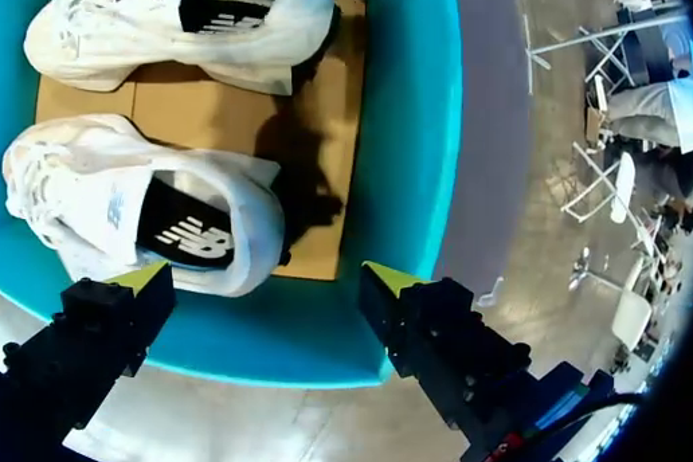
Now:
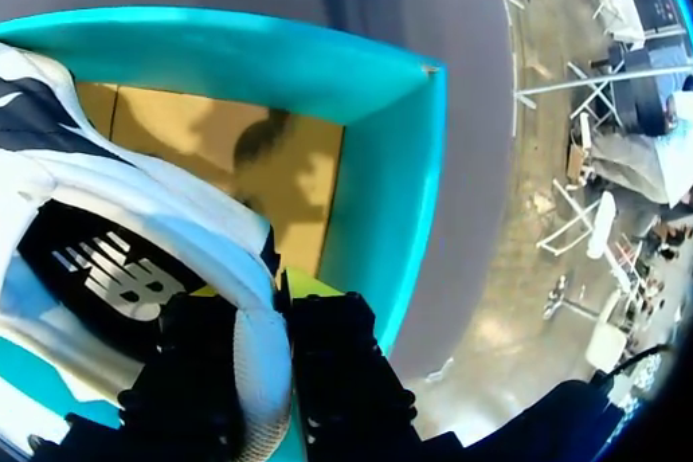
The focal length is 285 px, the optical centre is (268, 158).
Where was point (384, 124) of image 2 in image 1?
out of view
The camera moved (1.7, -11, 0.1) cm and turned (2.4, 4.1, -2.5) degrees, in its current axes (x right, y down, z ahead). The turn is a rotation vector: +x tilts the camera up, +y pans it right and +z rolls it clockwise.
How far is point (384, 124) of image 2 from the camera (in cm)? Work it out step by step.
Match in image 1: out of view, so can't triangulate
Depth by eye ≈ 16.1 cm
